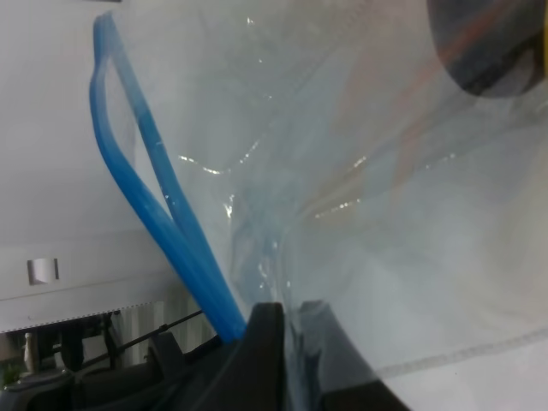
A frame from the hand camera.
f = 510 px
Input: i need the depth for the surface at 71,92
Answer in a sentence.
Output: That's 0.866m.
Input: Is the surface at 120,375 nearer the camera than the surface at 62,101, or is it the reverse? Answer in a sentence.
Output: The surface at 120,375 is nearer.
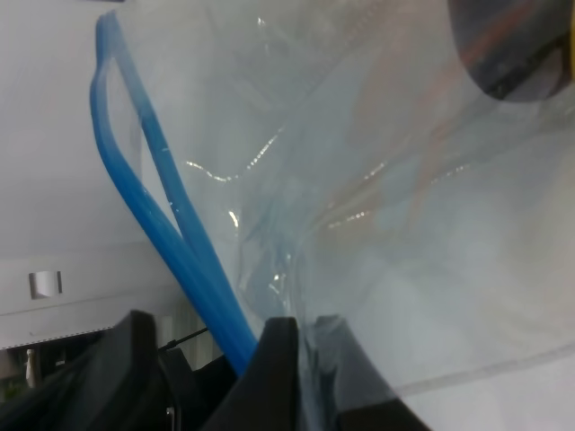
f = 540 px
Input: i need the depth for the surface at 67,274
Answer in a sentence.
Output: That's 1.659m.
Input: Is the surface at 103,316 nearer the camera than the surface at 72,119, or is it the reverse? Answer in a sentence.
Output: The surface at 72,119 is nearer.
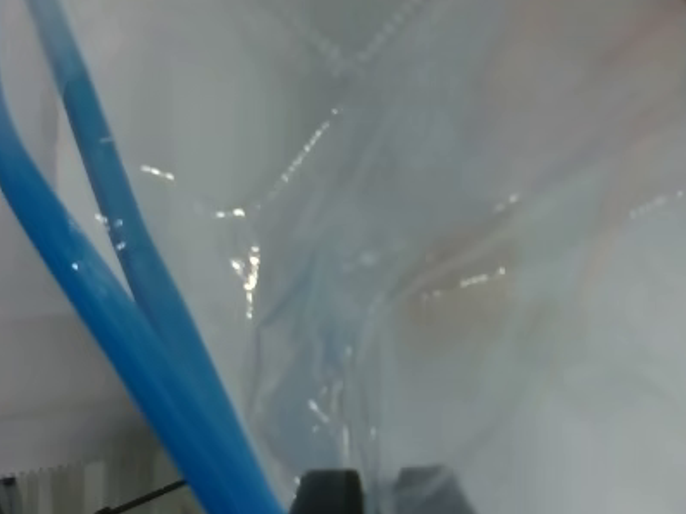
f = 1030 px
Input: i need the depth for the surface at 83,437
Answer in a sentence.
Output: That's 1.858m.
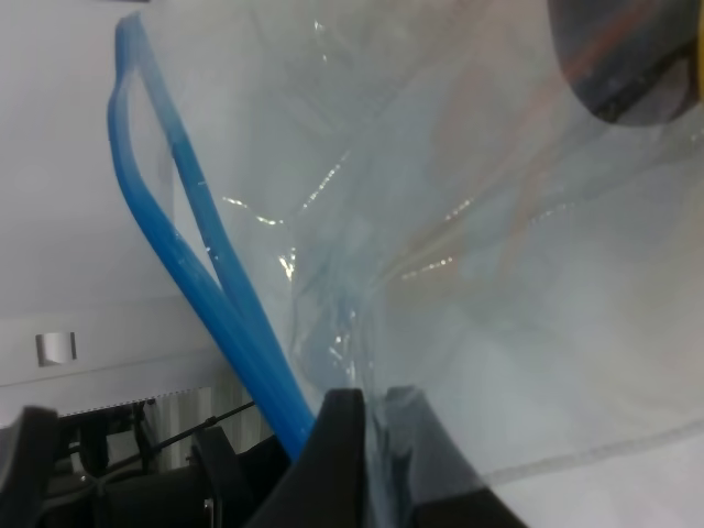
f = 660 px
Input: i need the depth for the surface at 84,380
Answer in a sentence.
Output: That's 1.706m.
